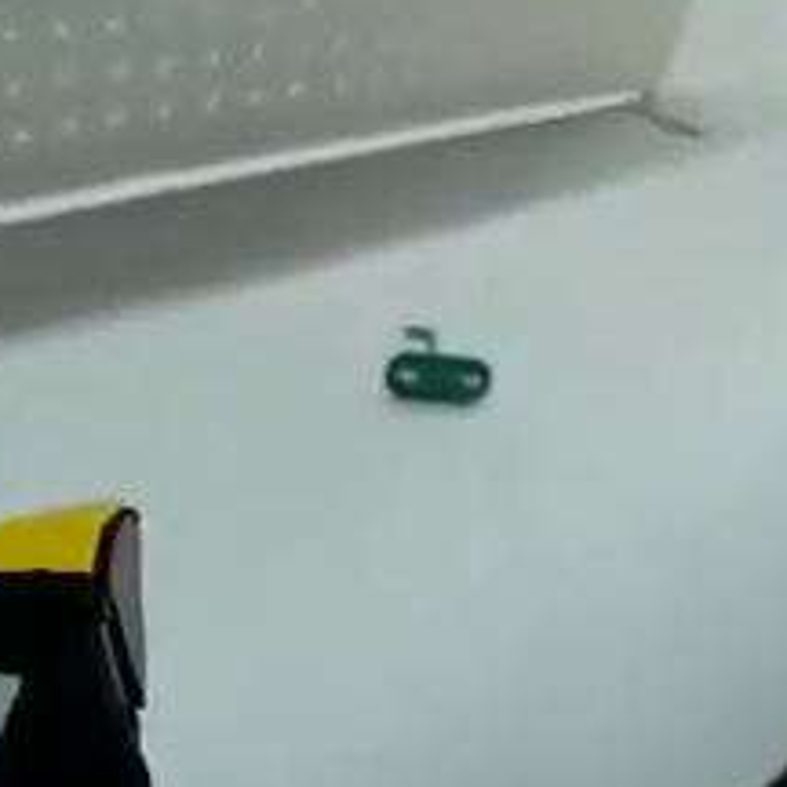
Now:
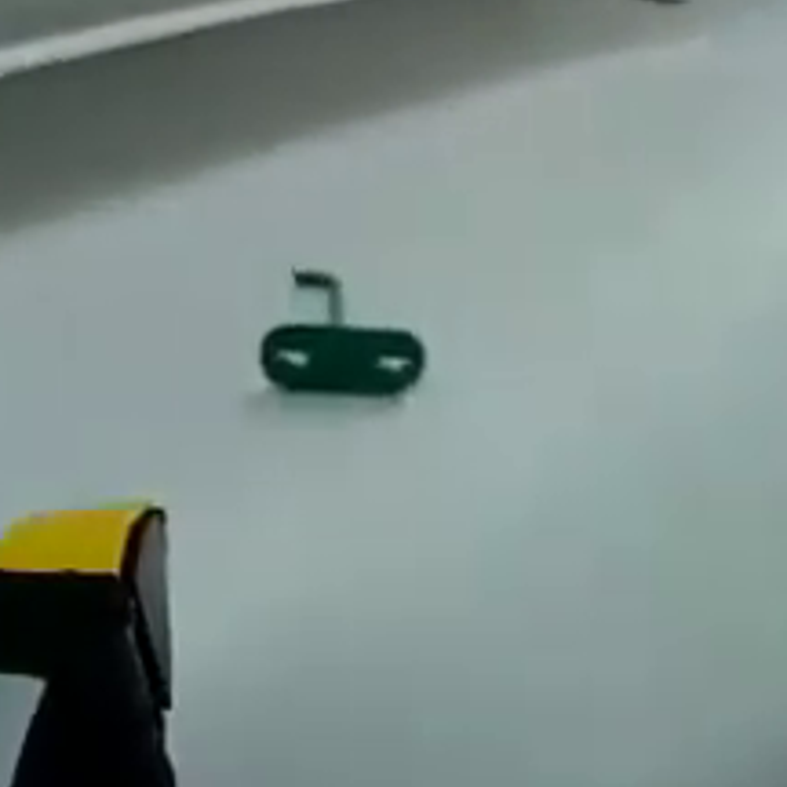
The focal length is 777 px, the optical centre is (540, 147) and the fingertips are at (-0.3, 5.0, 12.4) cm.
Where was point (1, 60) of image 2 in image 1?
[119, 189]
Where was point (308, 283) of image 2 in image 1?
[413, 334]
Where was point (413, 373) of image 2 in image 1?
[484, 388]
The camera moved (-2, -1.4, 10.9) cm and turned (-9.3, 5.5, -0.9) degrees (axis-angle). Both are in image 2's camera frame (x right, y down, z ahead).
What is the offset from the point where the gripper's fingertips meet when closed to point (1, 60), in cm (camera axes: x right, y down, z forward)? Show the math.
In image 1: (119, 189)
Lens distortion: too large to triangulate
Estimated depth ≈ 24.7 cm
Right of the camera ≈ -20.9 cm
Down from the camera ≈ -3.4 cm
Offset = (right, down, depth) - fingertips = (-20.9, -3.4, 24.7) - (-0.3, 5.0, 12.4) = (-20.6, -8.4, 12.3) cm
Would the fingertips close on that exact spot? no
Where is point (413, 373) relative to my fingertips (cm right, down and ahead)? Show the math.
In image 1: (484, 388)
Lens distortion: small
Corrected for the turn = (484, 388) rotated by (9.3, -5.5, 0.9) degrees = (409, 256)
Parallax in y = 256 - 373 = -117 px
Pixels from centre = 256 - 147 = 109 px
Depth = (focal length · move down - pixels from centre · move ahead) / parallax = (777 · (-1.4) - 109 · 10.9) / (-117) = (-1087.8 - 1188.1) / (-117) = -2275.9 / (-117) = 19.5 cm
Right of the camera ≈ -3.3 cm
Down from the camera ≈ 5.9 cm
Offset = (right, down, depth) - fingertips = (-3.3, 5.9, 19.5) - (-0.3, 5.0, 12.4) = (-3.0, 0.9, 7.1) cm
Would the fingertips close on that exact spot? no
